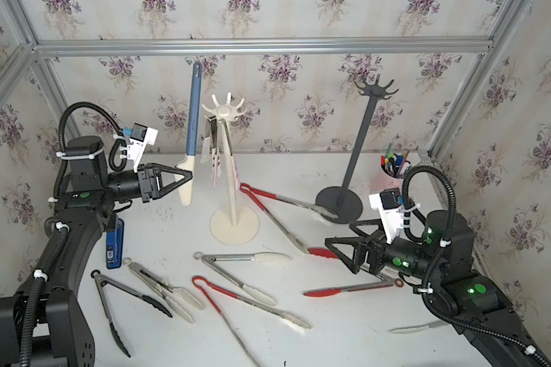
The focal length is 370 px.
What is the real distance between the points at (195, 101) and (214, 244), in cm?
44.0
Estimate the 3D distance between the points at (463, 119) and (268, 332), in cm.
86.8
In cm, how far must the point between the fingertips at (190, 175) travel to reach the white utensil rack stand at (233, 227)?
33.6
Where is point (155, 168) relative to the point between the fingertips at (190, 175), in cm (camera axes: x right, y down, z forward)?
-6.0, -1.1, -4.5
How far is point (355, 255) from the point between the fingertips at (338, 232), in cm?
8.7
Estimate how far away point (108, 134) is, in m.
1.210
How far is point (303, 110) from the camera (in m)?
1.166
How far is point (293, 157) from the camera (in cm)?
124.2
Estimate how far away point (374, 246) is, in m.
0.627
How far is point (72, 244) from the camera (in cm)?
52.2
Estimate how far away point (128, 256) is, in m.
0.986
